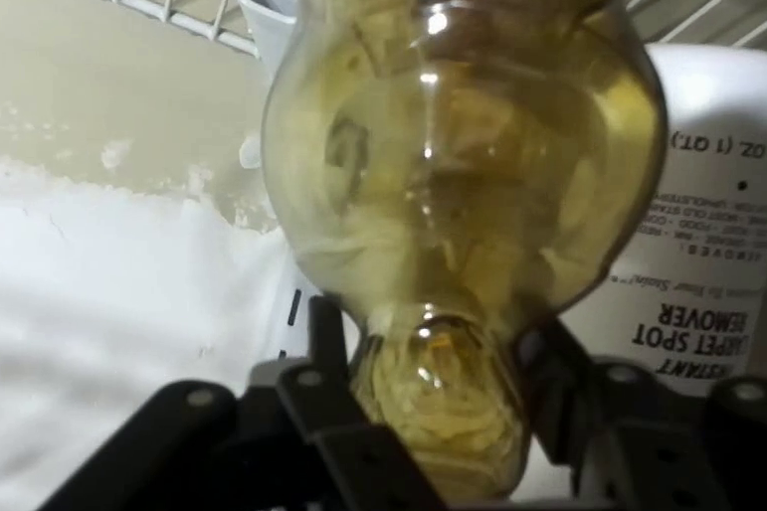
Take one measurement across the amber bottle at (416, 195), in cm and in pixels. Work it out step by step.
Actual size ≈ 7.6 cm
Endpoints: (270, 195), (652, 195)
Apparent size = 652 - 270 = 382 px
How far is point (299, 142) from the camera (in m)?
0.15
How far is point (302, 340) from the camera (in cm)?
34.4
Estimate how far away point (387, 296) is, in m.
0.14
